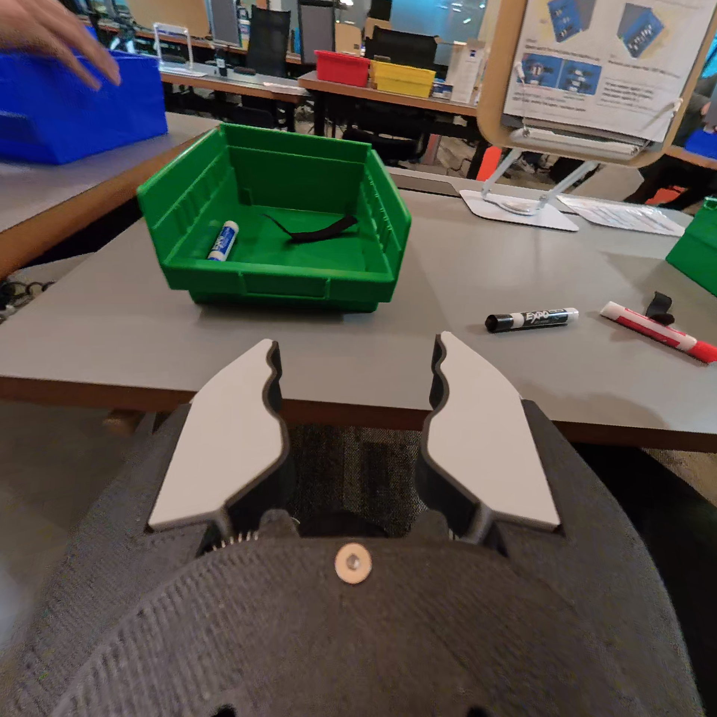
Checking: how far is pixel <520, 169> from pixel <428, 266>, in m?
Around 5.280 meters, point to point.
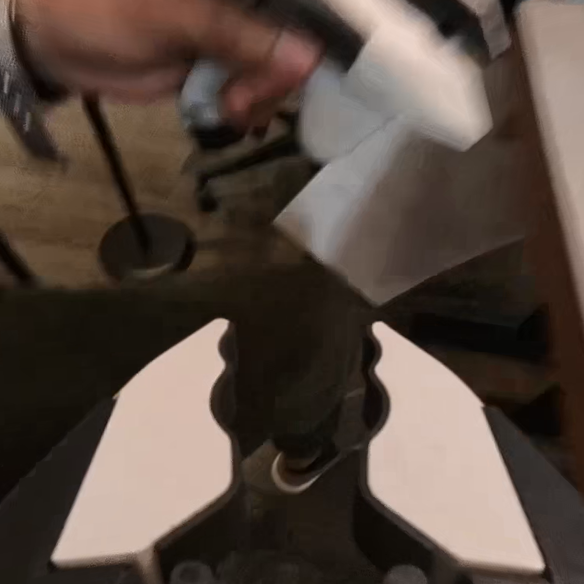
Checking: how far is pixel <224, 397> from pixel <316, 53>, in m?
Around 0.129 meters, point to point.
